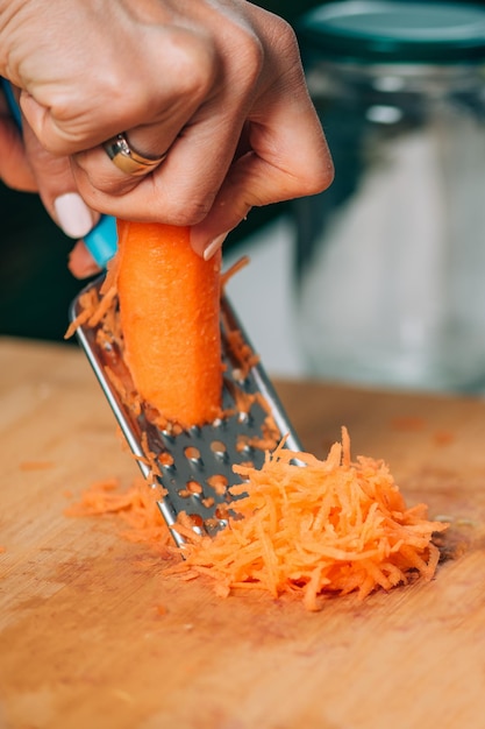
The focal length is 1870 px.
To fit around the metal grater, the fingers should spread 54 millimetres.
The distance separating the metal grater at x=202, y=445 and the orange carrot at x=171, y=320 is roughly 48 millimetres.
The real width of the orange carrot is roughly 34 millimetres.
Tip to tip, the gold ring measures about 18 millimetres.
